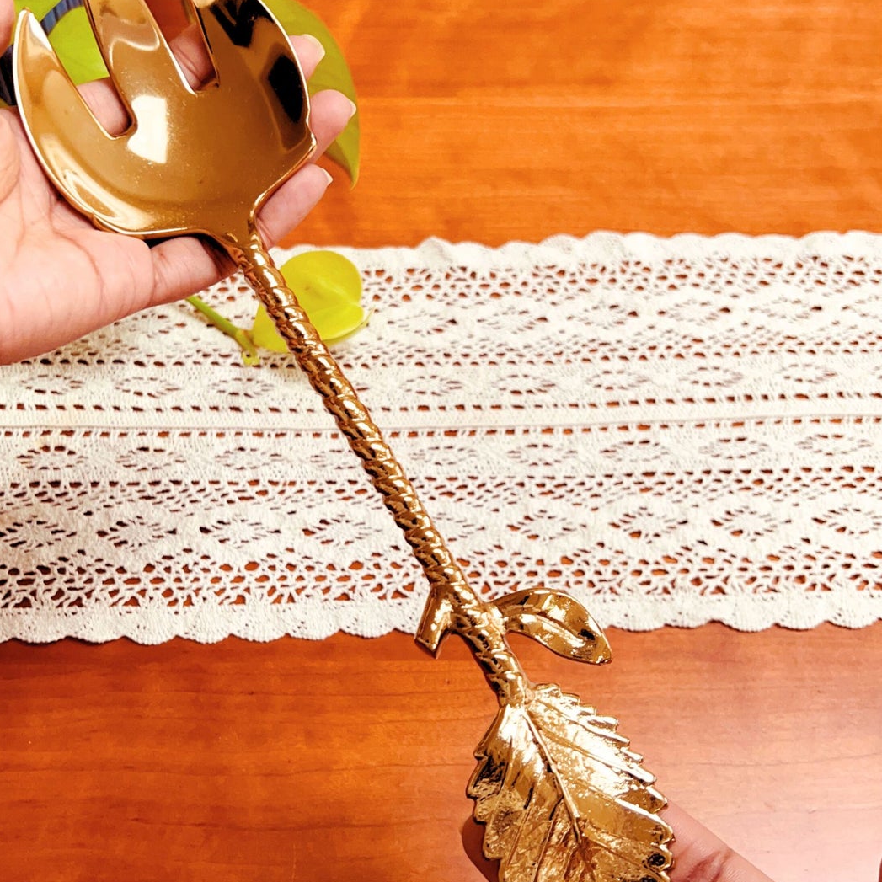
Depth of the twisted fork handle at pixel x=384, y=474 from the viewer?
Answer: Approx. 0.39 metres.
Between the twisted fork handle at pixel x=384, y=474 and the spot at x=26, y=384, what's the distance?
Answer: Approx. 0.16 metres.
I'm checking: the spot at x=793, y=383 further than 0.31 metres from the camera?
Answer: Yes.
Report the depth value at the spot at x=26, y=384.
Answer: Approx. 0.50 metres.
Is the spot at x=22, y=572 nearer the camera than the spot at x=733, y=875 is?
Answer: No.
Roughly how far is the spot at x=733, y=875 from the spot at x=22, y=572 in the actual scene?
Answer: Approx. 0.21 metres.
